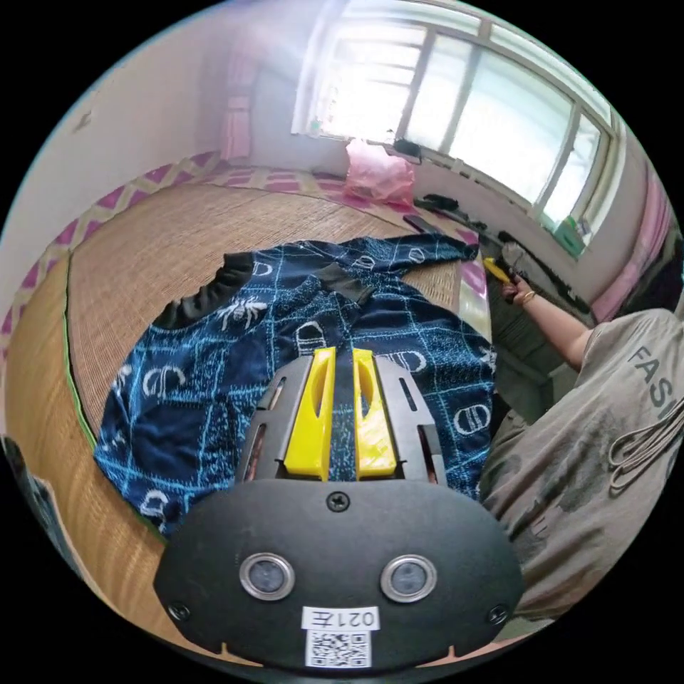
**Camera-to-spot at pixel (437, 338) range?**
approx. 384 millimetres

**Say the depth of the blue long sleeve at (271, 335).**
approx. 340 millimetres

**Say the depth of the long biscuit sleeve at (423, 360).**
not in frame

**how far away is the spot at pixel (355, 322) from the spot at pixel (199, 376)**
approx. 295 millimetres

